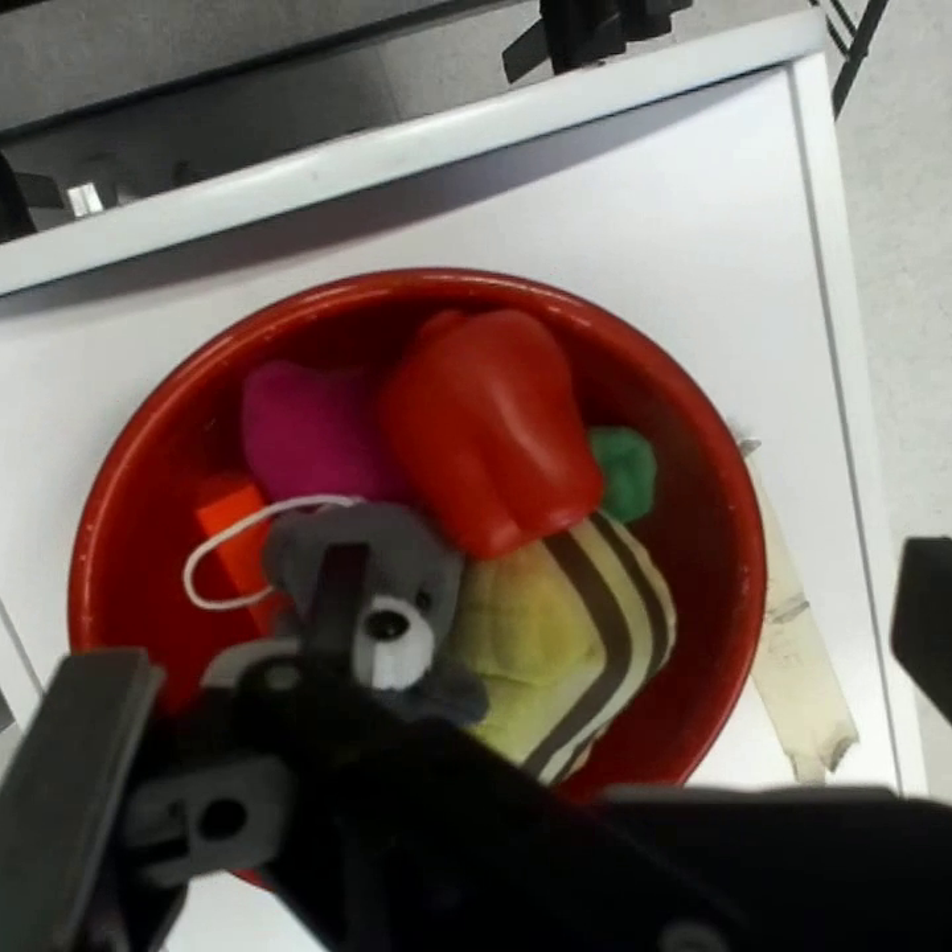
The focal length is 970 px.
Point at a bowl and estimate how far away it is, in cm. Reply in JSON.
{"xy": [717, 570], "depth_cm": 23.5}
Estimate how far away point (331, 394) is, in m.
0.217
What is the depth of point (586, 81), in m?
0.198
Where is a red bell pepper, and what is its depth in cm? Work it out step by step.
Position in the image: (493, 431)
Opposite edges: (453, 323), (523, 546)
Size in the image = √((523 - 453)² + (546 - 323)²) = 234 px
Real size ≈ 4.7 cm
Distance from the camera = focal length × real size / size in the image = 970 × 4.7 / 234 = 19.5 cm
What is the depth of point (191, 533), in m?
0.224
